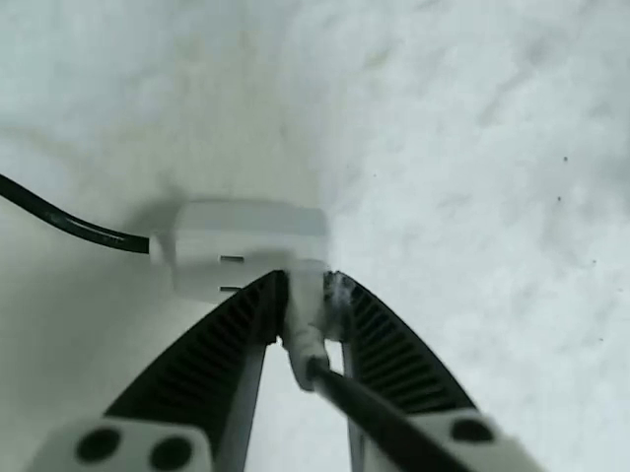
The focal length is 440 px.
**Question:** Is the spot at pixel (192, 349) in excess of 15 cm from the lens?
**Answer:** no

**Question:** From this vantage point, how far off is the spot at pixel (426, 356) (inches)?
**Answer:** approx. 3.9 in

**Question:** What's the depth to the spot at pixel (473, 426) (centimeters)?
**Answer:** approx. 7.8 cm

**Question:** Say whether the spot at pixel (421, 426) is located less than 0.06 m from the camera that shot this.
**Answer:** no

